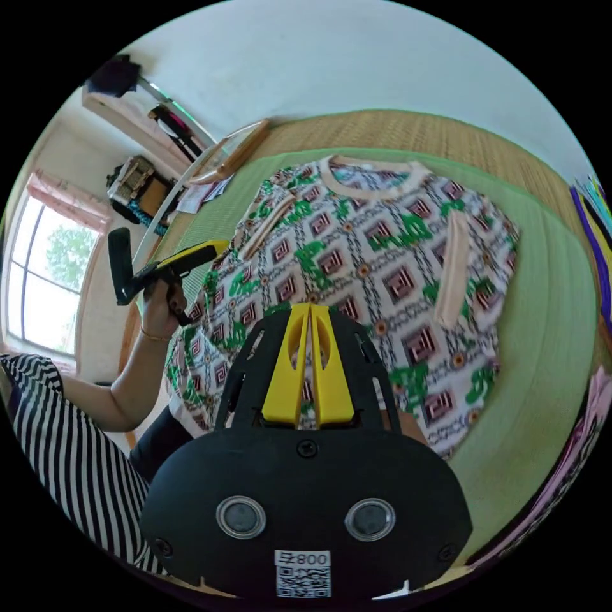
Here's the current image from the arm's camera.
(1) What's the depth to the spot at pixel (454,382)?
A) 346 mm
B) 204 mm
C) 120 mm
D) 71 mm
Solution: B
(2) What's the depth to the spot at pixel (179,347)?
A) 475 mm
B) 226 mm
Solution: A
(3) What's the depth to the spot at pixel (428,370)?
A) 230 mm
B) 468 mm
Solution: A
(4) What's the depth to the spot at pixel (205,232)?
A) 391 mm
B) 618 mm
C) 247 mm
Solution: B
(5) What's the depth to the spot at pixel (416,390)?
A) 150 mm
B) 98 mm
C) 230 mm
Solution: C
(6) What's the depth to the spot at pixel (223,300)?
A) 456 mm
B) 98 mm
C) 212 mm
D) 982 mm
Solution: A
